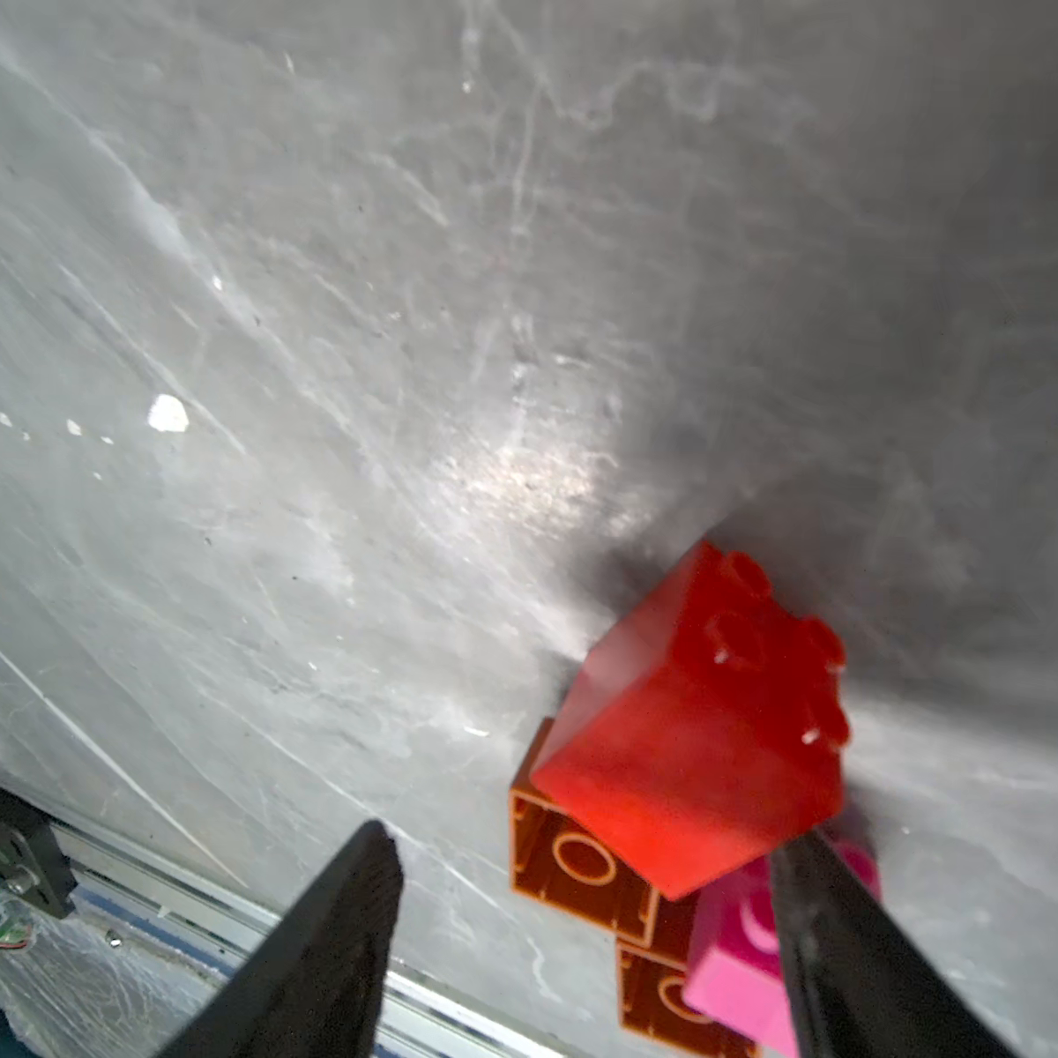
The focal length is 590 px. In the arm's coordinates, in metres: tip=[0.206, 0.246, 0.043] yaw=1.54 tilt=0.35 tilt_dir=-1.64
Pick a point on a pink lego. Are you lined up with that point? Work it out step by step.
Pink lego: at (734, 982)
Where the gripper would land: (597, 838)
Offset right in the picture ≈ 0.026 m
Offset up in the picture ≈ -0.024 m
Picture right, in the arm's axes = (cos(yaw), sin(yaw)) = (cos(1.54), sin(1.54)) = (0.031, 1.000)
Picture up, in the arm's axes = (-sin(yaw), cos(yaw)) = (-1.000, 0.031)
Move = offset right × picture right + offset up × picture up = 0.026 × (0.031, 1.000) + (-0.024) × (-1.000, 0.031) = (0.025, 0.025) m
New position = tip + move = (0.206, 0.246) + (0.025, 0.025) = (0.231, 0.271) m
Length of the move = √(0.025² + 0.025²) = 0.035 m
Lined up (within 0.02 m)? 0.035 ≥ 0.02, so no
